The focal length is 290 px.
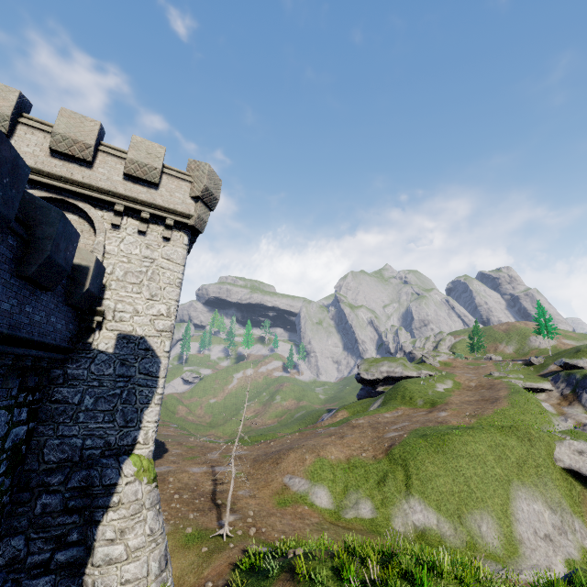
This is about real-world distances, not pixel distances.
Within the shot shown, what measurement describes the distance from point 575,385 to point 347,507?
124ft

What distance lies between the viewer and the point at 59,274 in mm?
7816

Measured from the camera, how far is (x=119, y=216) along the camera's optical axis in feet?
40.8

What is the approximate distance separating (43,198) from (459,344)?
8613 centimetres

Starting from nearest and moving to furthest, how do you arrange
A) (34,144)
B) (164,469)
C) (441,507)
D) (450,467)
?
(34,144) → (441,507) → (450,467) → (164,469)

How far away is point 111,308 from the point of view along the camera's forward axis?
11648 mm

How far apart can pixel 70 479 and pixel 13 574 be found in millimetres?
2446

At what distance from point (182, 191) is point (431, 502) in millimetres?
24598

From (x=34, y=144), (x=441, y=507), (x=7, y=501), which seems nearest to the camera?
(x=7, y=501)

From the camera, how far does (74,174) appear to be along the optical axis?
38.1 feet

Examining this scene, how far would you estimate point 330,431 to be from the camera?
31.1 m

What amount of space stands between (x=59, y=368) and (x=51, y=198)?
21.6ft

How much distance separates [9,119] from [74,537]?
47.3ft

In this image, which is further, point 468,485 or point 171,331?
point 468,485

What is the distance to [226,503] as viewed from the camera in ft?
63.0

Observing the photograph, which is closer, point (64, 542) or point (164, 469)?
point (64, 542)

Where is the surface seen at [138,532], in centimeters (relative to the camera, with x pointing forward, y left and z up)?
(967, 512, -787)

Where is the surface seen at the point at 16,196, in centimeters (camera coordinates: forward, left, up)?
(549, 519, 181)

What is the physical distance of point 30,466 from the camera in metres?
9.55

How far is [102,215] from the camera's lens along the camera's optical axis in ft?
40.1

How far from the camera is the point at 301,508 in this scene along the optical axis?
19.9 meters

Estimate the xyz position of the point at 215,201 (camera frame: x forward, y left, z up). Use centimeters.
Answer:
(1476, 390, 463)
